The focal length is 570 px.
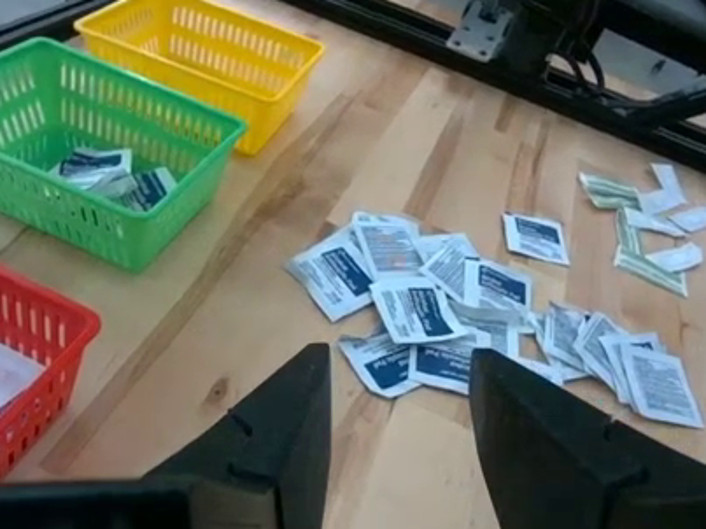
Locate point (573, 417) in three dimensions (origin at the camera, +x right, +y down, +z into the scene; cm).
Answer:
(3.0, 2.1, 7.5)

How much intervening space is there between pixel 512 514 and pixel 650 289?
40.2 cm

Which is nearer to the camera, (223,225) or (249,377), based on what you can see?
(249,377)

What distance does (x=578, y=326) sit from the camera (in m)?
0.374

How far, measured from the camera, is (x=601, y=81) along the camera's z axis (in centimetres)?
63.6

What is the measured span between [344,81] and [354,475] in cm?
39.6

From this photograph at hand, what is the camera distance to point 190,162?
0.373 m

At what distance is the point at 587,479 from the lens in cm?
6.4

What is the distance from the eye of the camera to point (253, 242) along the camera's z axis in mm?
361

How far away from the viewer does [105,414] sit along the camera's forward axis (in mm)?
259

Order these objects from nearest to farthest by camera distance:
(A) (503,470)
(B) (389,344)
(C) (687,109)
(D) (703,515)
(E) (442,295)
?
(D) (703,515) → (A) (503,470) → (B) (389,344) → (E) (442,295) → (C) (687,109)

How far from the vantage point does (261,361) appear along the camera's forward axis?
0.301 meters

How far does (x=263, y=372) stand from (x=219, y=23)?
1.031ft

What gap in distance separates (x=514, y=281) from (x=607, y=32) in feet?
2.290

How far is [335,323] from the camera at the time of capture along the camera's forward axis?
1.088 feet

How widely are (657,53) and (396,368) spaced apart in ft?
2.678

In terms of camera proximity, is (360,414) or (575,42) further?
(575,42)

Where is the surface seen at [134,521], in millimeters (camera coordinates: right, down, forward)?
(-14, 16, 35)

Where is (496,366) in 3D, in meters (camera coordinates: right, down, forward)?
(0.024, 0.017, 0.095)

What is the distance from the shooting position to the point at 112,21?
1.377 ft

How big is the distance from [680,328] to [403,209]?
21.8 centimetres

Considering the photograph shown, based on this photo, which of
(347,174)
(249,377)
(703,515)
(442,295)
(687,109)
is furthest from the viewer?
(687,109)

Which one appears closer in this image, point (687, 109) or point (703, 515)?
point (703, 515)
